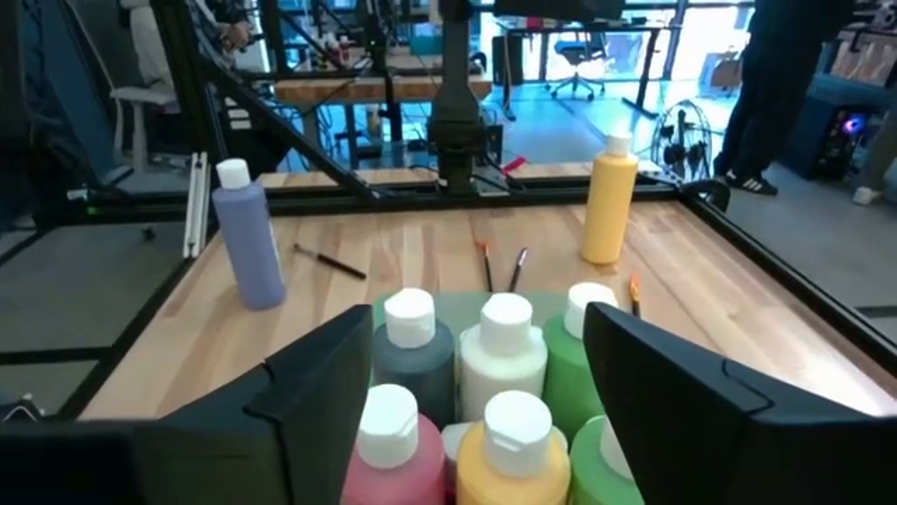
the bottles at [505, 352] gripper-relative location: 21mm right, then 82mm down, then 113mm forward.
